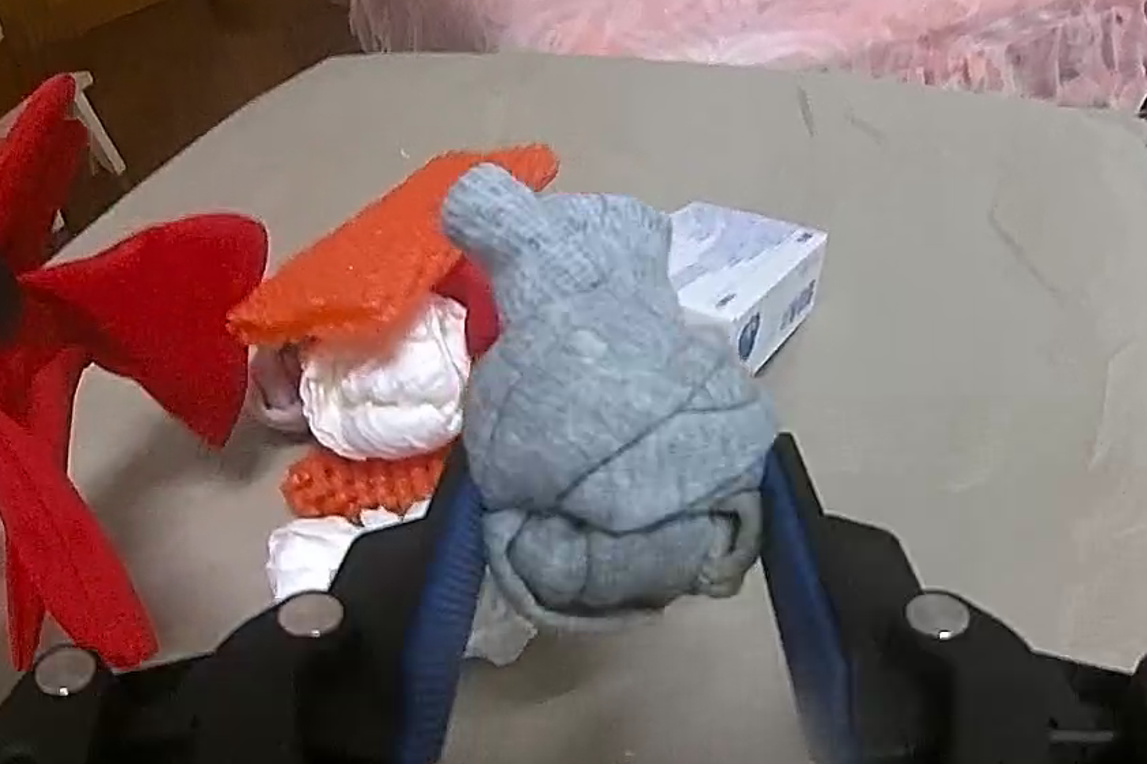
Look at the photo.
How about the balled grey sock, does it exceed 0.05 m across? (yes/no)
no
Say the depth of the balled grey sock. No need to be exact.
Its depth is about 0.10 m.
Roughly how long would you say the balled grey sock is? No need to be exact.
Approximately 0.06 m.
Compute the depth of the red cloth seen at (x=140, y=307) in camera coordinates. No need to be exact.
0.20 m from the camera.
